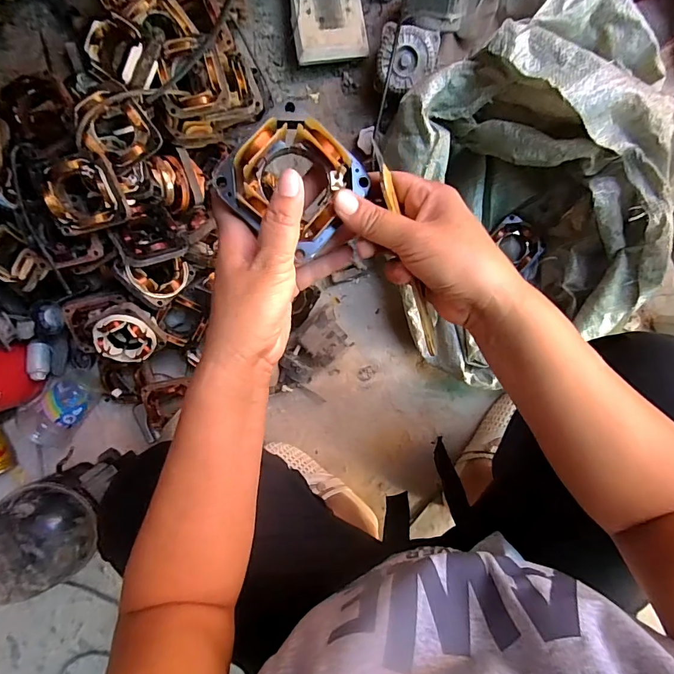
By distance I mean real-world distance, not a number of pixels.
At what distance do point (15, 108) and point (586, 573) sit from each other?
819mm

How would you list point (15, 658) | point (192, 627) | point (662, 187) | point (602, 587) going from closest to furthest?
point (192, 627) → point (602, 587) → point (662, 187) → point (15, 658)

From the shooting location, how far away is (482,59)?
50.8cm

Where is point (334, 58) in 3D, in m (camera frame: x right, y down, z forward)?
(-0.003, -0.410, 0.627)

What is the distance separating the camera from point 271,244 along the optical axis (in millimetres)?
259

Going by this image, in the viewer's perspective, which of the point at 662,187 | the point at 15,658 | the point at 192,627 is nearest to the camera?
the point at 192,627

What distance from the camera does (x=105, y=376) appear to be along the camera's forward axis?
0.684 metres

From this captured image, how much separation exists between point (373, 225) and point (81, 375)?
658mm

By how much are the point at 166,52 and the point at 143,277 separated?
0.274 m

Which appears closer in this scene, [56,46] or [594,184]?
[594,184]

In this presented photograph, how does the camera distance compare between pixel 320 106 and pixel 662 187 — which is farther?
pixel 320 106

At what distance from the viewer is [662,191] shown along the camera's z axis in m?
0.485

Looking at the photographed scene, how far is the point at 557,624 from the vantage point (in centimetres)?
19.6

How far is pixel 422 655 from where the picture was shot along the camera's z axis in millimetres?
212

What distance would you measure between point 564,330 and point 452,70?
0.420 m

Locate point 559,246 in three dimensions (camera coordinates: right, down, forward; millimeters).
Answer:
(358, -145, 659)

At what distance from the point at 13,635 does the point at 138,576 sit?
773mm

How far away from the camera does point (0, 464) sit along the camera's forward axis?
699mm

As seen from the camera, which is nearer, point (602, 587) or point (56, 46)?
point (602, 587)

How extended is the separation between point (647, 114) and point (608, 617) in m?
0.506

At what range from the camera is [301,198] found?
259mm

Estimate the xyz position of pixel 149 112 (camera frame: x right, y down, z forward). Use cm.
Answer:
(-24.0, -28.8, 55.4)

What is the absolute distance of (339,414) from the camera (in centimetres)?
72.3
